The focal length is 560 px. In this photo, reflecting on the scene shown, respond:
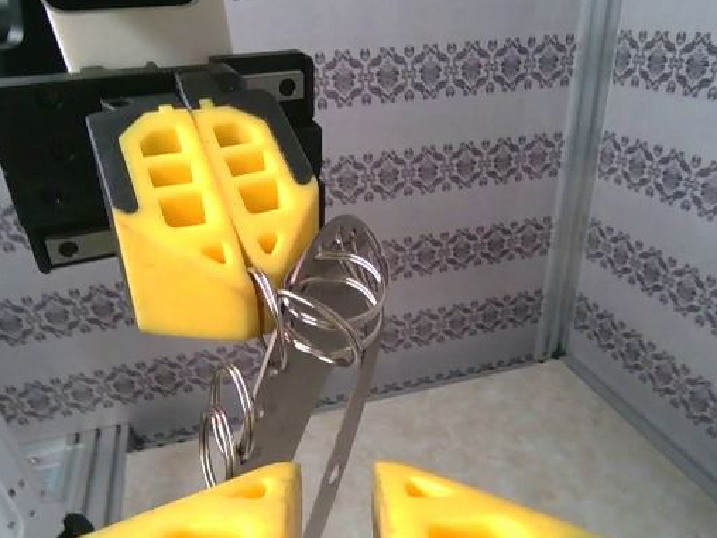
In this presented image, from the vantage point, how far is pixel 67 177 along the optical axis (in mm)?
163

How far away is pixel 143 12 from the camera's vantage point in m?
0.158

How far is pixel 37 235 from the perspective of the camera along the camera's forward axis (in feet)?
0.568

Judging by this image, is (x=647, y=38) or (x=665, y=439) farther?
(x=665, y=439)

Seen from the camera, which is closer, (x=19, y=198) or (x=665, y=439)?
(x=19, y=198)

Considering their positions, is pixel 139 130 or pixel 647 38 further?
pixel 647 38

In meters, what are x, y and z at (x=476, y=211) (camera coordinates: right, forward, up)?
(0.179, 0.860, 0.088)

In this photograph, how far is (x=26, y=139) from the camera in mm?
151

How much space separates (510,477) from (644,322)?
0.992ft

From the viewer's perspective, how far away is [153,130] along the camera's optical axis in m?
0.140

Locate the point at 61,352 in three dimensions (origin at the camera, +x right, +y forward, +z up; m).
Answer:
(-0.415, 0.752, -0.116)

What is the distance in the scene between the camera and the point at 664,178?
2.423 ft

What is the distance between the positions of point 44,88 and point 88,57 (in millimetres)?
22

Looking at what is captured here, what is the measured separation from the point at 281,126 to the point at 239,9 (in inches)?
22.53

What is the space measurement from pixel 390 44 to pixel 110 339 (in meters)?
0.552

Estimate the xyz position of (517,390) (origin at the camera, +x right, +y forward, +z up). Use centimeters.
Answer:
(24.9, 88.1, -19.1)

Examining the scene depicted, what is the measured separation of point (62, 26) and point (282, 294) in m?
0.104

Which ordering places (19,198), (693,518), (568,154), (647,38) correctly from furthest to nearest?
(568,154) → (647,38) → (693,518) → (19,198)

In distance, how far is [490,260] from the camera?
0.908m

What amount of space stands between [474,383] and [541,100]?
0.441 meters

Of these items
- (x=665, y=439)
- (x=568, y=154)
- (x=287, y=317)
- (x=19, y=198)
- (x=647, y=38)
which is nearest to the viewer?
(x=287, y=317)

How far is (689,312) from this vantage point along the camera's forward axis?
2.405 ft

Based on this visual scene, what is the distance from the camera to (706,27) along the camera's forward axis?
25.45 inches
